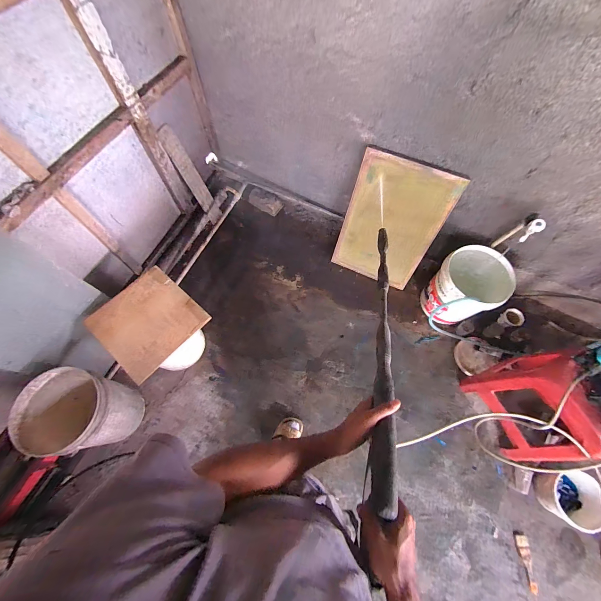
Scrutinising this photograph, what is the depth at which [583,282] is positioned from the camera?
132.8cm

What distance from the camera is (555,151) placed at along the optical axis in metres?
0.960

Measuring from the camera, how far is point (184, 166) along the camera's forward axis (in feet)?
5.049

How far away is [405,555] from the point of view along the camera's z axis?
1.256 feet

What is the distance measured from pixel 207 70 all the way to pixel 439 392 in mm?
2018

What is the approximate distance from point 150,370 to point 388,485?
967 millimetres

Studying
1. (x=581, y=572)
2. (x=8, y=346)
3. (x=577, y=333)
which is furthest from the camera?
(x=577, y=333)

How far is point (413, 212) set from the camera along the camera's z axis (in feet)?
4.392

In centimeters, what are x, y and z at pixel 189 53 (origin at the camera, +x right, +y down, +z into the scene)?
(-52.9, -117.8, 133.3)

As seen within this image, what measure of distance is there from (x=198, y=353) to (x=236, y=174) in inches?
45.04

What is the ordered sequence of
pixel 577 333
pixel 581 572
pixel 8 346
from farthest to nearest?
pixel 577 333, pixel 581 572, pixel 8 346

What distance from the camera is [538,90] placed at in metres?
0.865

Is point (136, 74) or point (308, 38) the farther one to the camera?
point (136, 74)

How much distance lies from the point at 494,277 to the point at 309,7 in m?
1.301

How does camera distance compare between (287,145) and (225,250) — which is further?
(225,250)

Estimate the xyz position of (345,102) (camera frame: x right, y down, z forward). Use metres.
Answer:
(0.187, -0.828, 1.171)

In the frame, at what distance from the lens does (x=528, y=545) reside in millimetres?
1183

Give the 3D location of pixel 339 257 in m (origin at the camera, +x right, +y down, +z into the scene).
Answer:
(0.228, -0.250, 1.637)

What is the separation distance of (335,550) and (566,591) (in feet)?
5.173

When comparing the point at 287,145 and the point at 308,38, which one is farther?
the point at 287,145

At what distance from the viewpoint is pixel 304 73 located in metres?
1.148

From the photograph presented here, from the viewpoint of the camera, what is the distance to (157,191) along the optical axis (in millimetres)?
1510

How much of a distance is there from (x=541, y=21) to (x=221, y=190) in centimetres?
160.9
